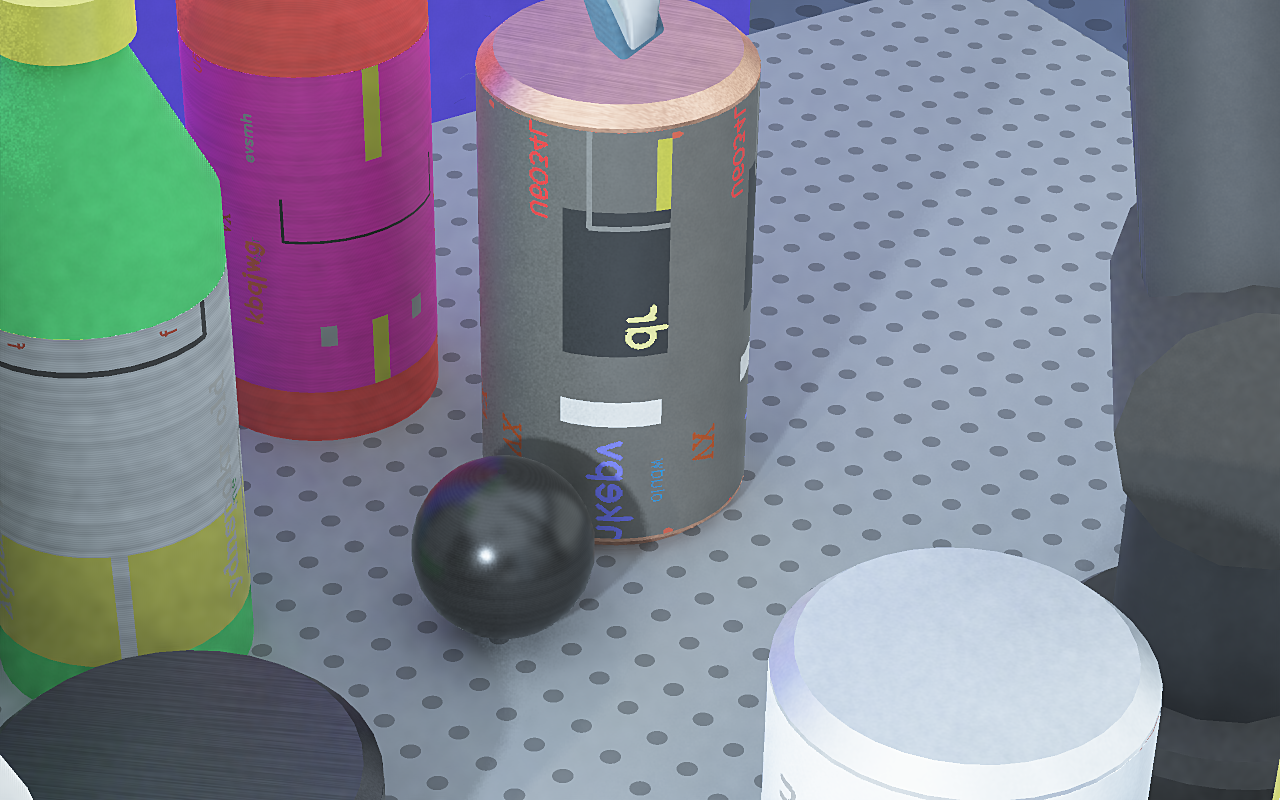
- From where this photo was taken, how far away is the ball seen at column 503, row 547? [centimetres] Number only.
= 65.7
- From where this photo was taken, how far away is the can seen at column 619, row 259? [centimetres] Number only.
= 66.5
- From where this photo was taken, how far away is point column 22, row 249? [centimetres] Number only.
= 59.2
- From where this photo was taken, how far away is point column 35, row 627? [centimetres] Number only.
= 64.8
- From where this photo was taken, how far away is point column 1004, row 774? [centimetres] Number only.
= 46.4
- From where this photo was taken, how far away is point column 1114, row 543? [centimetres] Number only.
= 71.9
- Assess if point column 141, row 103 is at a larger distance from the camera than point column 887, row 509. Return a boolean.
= False
